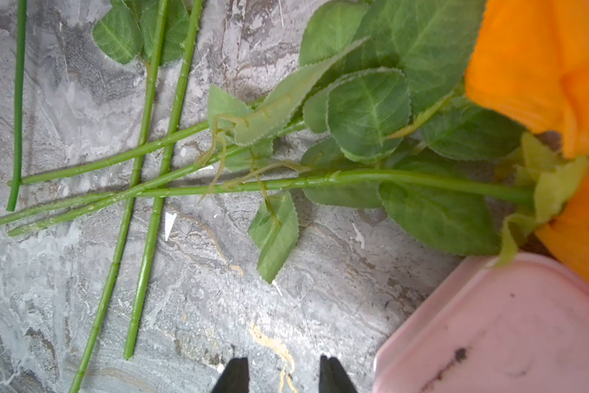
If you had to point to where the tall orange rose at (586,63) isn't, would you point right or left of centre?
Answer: left
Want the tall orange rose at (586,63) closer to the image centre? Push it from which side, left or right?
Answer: right
